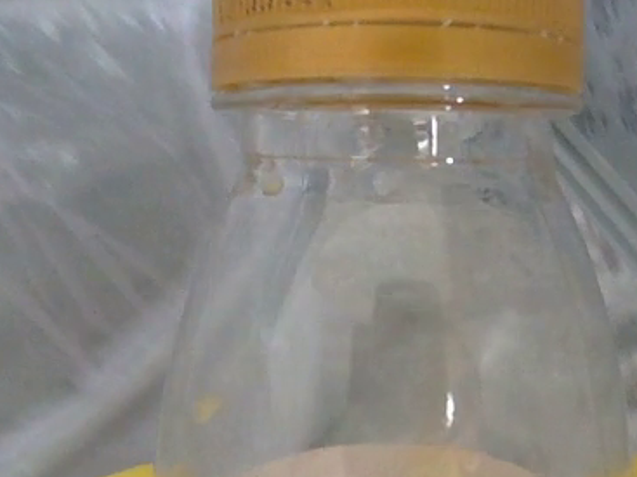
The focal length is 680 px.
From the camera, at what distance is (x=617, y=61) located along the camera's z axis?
21.56 inches

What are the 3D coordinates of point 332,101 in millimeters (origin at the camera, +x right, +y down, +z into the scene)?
(1, -13, 65)

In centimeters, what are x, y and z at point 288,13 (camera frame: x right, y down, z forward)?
(-0.3, -2.1, 6.5)

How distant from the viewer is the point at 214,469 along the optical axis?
0.211 feet

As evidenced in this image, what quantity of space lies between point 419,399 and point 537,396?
0.012m

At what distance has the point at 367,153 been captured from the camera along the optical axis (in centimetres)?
6.5

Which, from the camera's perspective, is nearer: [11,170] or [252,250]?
[252,250]

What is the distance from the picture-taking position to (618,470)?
0.225 ft

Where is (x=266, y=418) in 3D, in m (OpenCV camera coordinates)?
(-0.005, 0.016, 0.062)

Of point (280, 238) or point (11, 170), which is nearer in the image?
point (280, 238)

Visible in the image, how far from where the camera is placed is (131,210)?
0.405 meters

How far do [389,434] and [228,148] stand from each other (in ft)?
0.924

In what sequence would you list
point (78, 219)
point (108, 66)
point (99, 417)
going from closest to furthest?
point (108, 66) → point (78, 219) → point (99, 417)

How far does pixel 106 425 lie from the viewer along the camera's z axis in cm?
47.7

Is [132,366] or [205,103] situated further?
[132,366]

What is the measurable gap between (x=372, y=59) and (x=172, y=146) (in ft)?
1.001

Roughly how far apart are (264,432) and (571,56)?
4.9 centimetres

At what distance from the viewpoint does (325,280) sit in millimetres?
64

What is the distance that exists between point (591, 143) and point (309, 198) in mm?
628

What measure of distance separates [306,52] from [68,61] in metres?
0.294

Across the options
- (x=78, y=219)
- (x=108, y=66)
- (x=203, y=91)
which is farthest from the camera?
(x=78, y=219)

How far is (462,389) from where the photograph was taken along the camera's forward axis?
6.0 cm

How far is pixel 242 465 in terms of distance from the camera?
6.2cm
